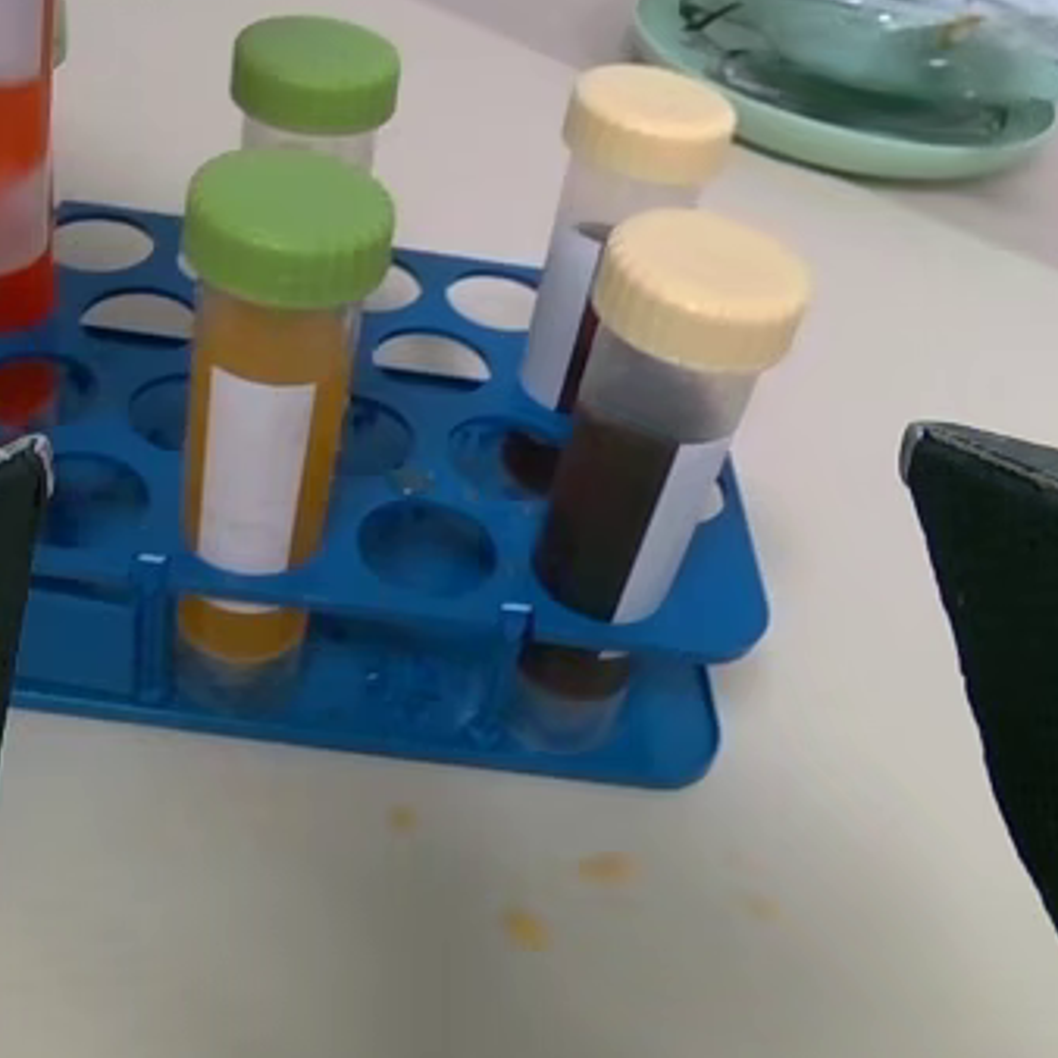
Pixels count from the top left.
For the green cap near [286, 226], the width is 3.2 centimetres.
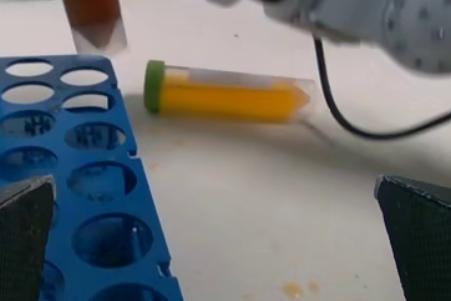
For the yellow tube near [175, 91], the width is 3.1 centimetres.
